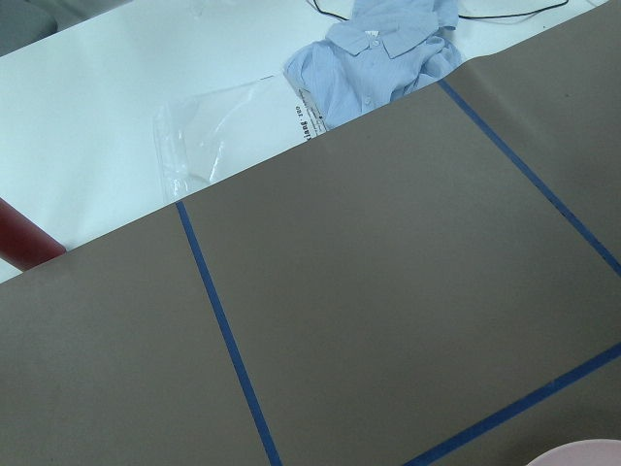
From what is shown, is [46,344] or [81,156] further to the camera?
[81,156]

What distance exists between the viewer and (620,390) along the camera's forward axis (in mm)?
414

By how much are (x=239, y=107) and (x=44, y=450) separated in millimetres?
582

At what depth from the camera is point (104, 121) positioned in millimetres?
816

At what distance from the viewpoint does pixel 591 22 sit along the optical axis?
25.51 inches

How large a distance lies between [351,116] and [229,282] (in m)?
0.355

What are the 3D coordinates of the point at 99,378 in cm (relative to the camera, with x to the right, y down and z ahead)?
(-23.0, 15.5, 49.1)

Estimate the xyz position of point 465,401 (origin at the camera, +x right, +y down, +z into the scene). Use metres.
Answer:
(0.147, 0.158, 0.429)

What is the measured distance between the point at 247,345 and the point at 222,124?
0.440 metres

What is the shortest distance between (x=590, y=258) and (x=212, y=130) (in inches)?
23.41

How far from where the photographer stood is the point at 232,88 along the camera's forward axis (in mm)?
827

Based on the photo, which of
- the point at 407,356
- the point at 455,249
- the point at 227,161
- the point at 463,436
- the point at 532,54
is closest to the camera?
the point at 463,436

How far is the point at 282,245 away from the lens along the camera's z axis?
1.771 feet

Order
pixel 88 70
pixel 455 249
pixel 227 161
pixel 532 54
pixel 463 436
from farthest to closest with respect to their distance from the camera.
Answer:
pixel 88 70, pixel 227 161, pixel 532 54, pixel 455 249, pixel 463 436

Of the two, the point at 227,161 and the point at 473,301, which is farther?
the point at 227,161

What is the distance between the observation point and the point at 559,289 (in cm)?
46.8

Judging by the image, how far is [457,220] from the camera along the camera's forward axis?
523 millimetres

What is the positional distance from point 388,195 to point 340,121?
0.217m

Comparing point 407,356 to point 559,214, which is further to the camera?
point 559,214

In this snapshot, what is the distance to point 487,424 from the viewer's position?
0.416 m

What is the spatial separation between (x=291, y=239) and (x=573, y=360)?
0.319 metres

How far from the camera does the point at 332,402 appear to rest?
1.460ft

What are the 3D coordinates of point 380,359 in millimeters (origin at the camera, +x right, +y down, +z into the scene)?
(71, 126, 458)
